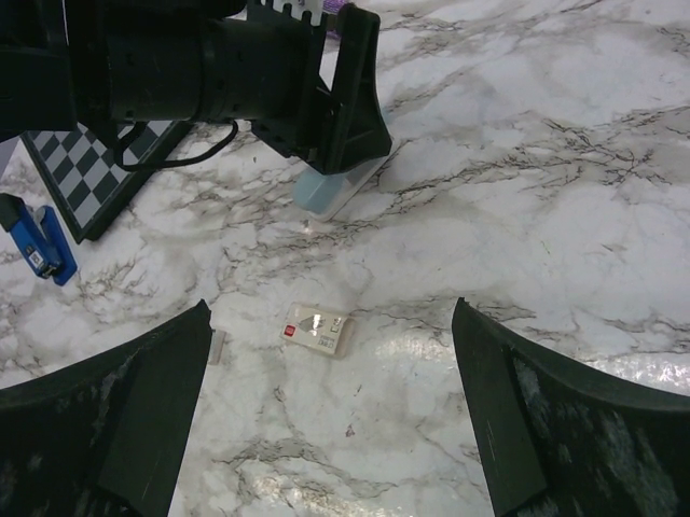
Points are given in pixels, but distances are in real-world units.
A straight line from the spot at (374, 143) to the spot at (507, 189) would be 106 millimetres long.
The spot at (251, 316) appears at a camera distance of 381 millimetres.
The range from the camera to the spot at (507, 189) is 320 millimetres.
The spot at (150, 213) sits 491 millimetres from the camera.
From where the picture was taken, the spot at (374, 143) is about 321 millimetres away.
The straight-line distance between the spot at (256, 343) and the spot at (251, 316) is 26 millimetres.
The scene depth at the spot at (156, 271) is 453 millimetres.
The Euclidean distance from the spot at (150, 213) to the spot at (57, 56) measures 341 millimetres.
